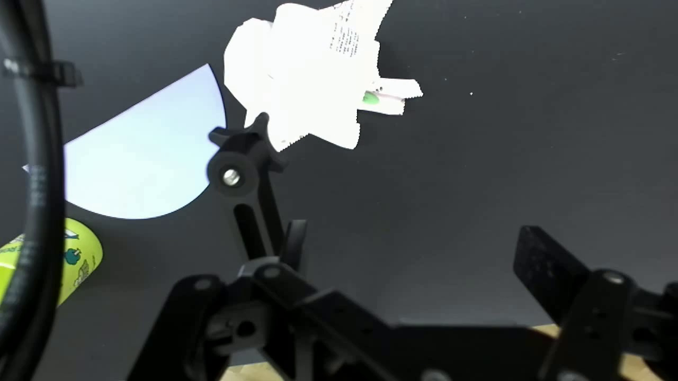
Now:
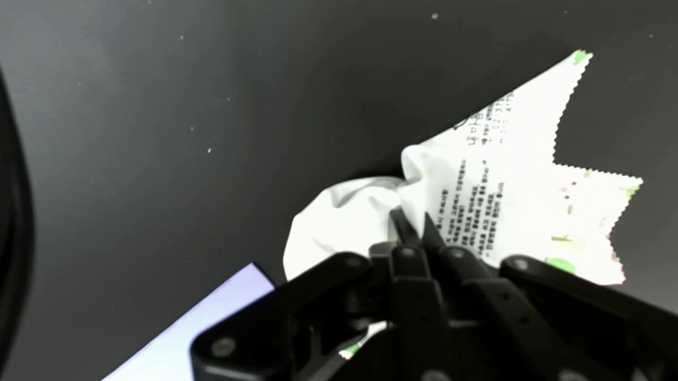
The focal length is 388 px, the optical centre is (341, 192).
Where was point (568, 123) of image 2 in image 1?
[387, 22]
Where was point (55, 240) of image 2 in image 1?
[93, 18]
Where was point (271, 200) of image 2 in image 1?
[226, 26]
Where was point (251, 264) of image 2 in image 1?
[207, 64]
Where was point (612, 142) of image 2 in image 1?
[409, 39]
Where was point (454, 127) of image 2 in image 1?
[331, 7]
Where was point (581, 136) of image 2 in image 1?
[394, 31]
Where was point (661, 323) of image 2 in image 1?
on the gripper
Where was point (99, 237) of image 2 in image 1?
[120, 23]
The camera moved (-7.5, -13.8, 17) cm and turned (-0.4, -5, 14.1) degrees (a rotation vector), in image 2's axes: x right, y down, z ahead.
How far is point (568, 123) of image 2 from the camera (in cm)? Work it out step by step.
Match in image 1: (387, 22)
Lens distortion: small
With the camera's turn undone = (387, 22) rotated by (0.4, 5, -14.1) degrees = (378, 7)
Shift in x = 378 − 568 = -190 px
Pixels from centre = 378 − 341 = 37 px
Depth = (focal length × move right − pixels from centre × move ahead) / shift = (388 × (-7.5) − 37 × 17) / (-190) = (-2910 − 629) / (-190) = -3539 / (-190) = 18.6 cm
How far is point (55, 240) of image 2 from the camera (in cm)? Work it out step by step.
Match in image 1: (93, 18)
Lens distortion: small
With the camera's turn undone = (93, 18) rotated by (0.4, 5, -14.1) degrees = (105, 83)
Shift in y = 83 − 240 = -157 px
Pixels from centre = 83 − 192 = -109 px
Depth = (focal length × move down − pixels from centre × move ahead) / shift = (388 × (-13.8) − (-109) × 17) / (-157) = (-5354.4 − (-1853)) / (-157) = -3501.4 / (-157) = 22.3 cm
